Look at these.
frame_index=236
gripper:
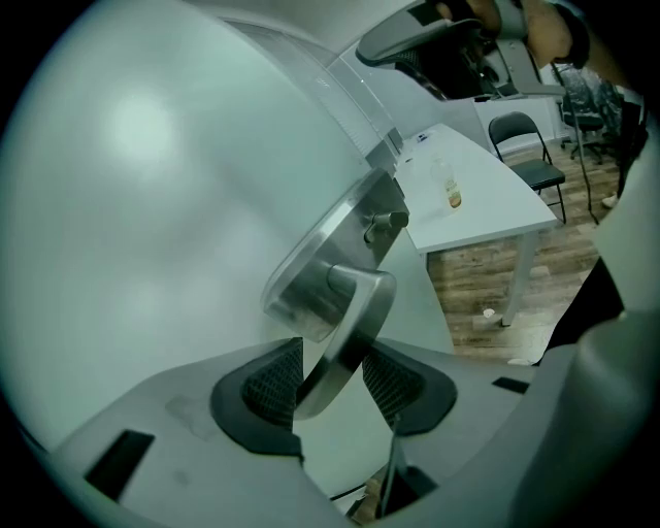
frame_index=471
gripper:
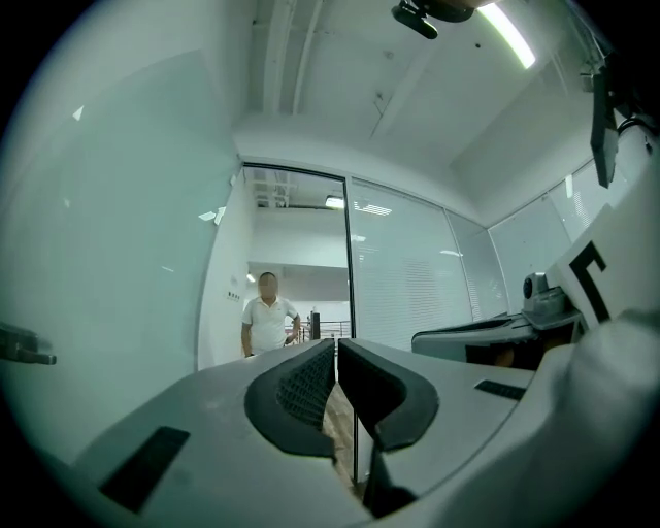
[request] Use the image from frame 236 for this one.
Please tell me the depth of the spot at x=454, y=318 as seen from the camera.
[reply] 31.6 in
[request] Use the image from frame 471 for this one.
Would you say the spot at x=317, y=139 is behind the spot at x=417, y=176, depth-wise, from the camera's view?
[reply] no
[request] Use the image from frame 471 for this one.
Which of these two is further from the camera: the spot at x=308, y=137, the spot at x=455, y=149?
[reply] the spot at x=455, y=149
